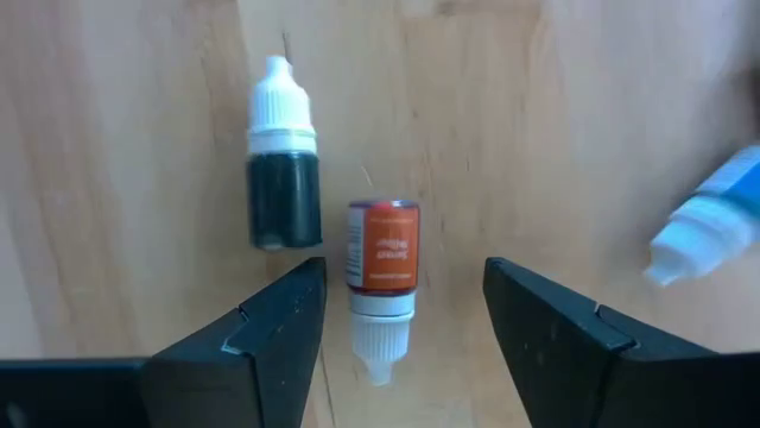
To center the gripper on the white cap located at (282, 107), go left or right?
left
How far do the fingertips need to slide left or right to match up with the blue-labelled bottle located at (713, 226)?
7.7 centimeters right
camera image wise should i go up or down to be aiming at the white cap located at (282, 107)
up
